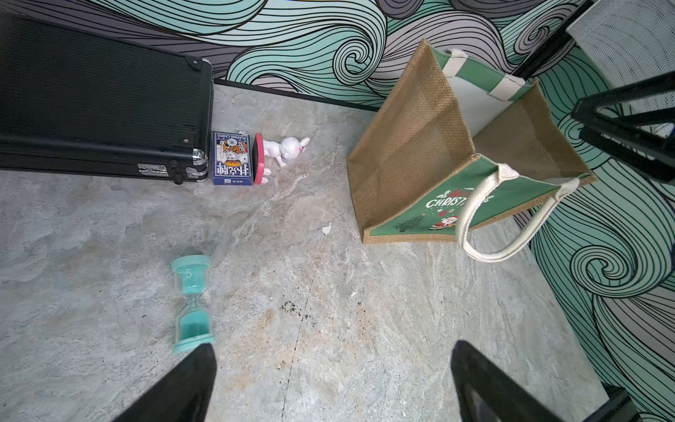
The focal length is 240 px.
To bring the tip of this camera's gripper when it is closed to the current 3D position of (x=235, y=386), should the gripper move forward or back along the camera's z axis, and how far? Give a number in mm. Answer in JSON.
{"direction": "forward", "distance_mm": 189}

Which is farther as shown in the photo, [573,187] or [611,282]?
[611,282]

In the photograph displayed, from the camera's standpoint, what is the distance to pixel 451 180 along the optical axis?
0.287 metres

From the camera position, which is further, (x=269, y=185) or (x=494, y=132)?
(x=494, y=132)

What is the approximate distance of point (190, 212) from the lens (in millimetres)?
349

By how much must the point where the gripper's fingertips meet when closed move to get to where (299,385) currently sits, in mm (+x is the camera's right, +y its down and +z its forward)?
(-44, 156, 212)

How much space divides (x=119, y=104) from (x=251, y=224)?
22.7 cm

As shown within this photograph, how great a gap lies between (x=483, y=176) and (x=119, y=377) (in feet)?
1.505

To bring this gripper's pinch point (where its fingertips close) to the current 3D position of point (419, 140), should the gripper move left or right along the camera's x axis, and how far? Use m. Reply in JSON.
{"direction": "right", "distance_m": 0.116}

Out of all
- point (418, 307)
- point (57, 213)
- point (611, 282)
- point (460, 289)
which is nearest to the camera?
point (57, 213)

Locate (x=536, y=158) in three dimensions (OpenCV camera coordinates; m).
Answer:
(0.333, -0.088, 0.385)

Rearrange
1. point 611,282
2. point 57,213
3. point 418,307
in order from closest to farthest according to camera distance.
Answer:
point 57,213, point 418,307, point 611,282

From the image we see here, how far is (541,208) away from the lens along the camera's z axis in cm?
32.4

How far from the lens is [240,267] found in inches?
13.52

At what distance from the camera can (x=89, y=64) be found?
0.325 m

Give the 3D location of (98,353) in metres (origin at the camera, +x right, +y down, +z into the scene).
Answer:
(-0.254, 0.140, 0.255)

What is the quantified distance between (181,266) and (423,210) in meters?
0.354

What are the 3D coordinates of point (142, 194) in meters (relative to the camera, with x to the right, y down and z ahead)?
(-0.270, -0.028, 0.337)

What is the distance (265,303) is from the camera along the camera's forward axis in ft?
1.097

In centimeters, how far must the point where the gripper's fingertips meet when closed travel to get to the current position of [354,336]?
29.2

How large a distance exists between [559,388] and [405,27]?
29.60 inches

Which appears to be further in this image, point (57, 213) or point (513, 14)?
point (513, 14)

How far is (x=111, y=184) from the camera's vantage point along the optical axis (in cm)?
32.8

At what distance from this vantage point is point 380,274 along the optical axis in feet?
1.380

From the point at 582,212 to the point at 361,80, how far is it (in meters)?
0.617

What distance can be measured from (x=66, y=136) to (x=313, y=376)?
0.410 metres

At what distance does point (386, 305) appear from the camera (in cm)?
39.9
